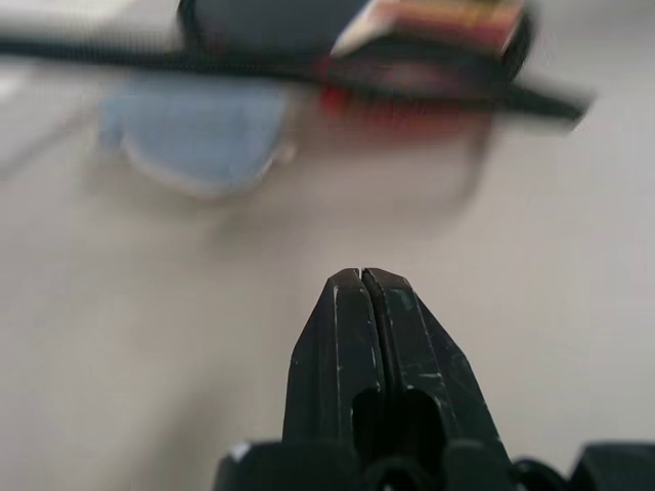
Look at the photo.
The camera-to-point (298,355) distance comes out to 2.7 inches.
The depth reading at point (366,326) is 2.7 inches.
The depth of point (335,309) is 2.9 inches.
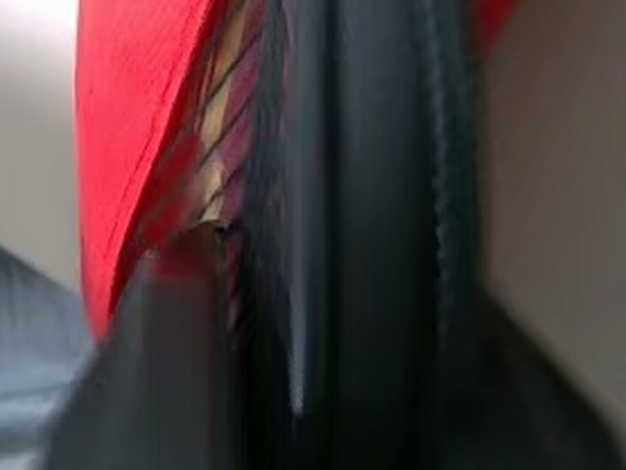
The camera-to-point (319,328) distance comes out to 2.6 inches.
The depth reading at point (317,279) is 2.6 inches.
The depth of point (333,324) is 2.6 inches.
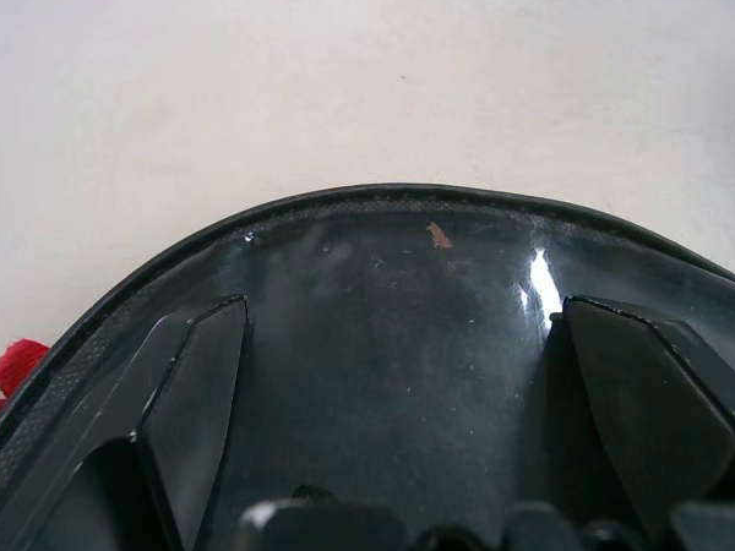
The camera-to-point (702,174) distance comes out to 5.3 inches.
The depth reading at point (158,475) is 2.4 inches.
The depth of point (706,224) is 5.0 inches.
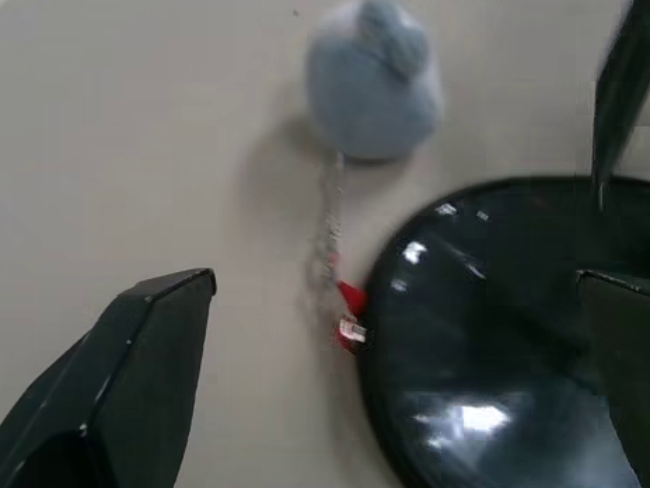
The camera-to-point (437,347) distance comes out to 7.9 inches.
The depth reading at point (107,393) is 2.5 inches.
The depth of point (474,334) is 8.0 inches.
